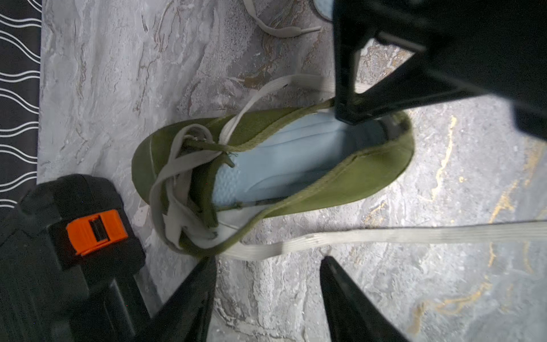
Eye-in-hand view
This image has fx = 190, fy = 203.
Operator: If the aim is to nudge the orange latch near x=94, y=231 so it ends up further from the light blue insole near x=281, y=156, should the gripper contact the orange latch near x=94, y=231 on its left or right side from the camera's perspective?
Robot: right
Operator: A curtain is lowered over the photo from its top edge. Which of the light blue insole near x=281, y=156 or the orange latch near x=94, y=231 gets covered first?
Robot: the light blue insole
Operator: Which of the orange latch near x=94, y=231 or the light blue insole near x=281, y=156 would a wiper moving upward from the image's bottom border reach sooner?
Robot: the orange latch
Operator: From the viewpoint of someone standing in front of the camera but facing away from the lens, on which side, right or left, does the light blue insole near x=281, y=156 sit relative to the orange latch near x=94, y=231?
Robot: right
